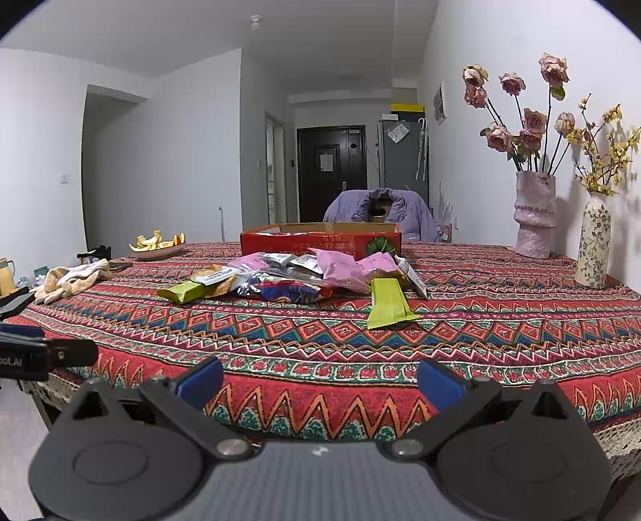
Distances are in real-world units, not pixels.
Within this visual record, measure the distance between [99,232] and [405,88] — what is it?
4.713 meters

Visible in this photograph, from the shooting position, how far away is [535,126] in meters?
0.494

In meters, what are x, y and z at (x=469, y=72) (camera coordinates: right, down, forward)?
(0.388, -0.571, 0.556)

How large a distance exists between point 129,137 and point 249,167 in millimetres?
1791

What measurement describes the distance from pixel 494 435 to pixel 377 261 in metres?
0.410

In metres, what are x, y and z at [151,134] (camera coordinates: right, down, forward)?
(-2.075, -1.892, 2.835)

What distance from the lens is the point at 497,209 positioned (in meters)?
1.192

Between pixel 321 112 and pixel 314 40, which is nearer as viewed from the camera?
pixel 314 40

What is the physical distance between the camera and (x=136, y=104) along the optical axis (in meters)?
2.729

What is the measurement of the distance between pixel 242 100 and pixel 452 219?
246.5 centimetres

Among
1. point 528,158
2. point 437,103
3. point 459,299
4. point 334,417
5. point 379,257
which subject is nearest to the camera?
point 334,417

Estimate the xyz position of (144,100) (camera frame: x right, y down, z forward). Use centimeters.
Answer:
(-224.6, -238.5, 270.4)

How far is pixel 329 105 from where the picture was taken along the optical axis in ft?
14.293

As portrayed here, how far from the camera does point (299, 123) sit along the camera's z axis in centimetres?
456.5

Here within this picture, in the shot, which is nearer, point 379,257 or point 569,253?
point 379,257

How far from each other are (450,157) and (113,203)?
13.133 feet

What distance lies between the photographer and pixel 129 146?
292.3 cm

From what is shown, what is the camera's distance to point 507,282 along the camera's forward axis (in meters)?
0.445

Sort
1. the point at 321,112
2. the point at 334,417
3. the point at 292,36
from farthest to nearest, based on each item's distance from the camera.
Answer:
the point at 321,112
the point at 292,36
the point at 334,417

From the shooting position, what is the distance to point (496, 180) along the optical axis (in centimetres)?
116.2

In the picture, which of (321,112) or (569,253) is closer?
(569,253)

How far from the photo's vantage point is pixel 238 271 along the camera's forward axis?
44.4 centimetres

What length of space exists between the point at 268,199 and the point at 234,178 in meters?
0.882
